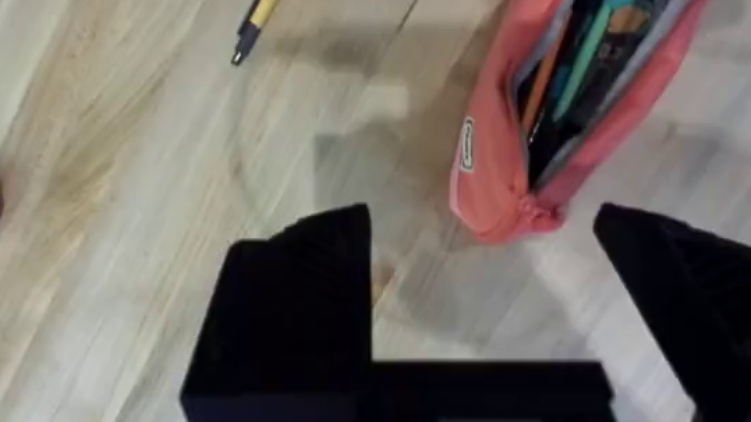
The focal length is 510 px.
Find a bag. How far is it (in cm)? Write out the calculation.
Location: (506, 206)
Edge pixels: (495, 38), (654, 104)
Span in pixels = sqrt((654 - 495)^2 + (104 - 38)^2) = 172 px
Actual span: about 9.9 cm
Depth = focal length * actual span / span in pixels = 510 * 9.9 / 172 = 29.4 cm
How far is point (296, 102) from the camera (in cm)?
38.4
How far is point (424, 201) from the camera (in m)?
0.388
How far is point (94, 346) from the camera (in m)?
0.416
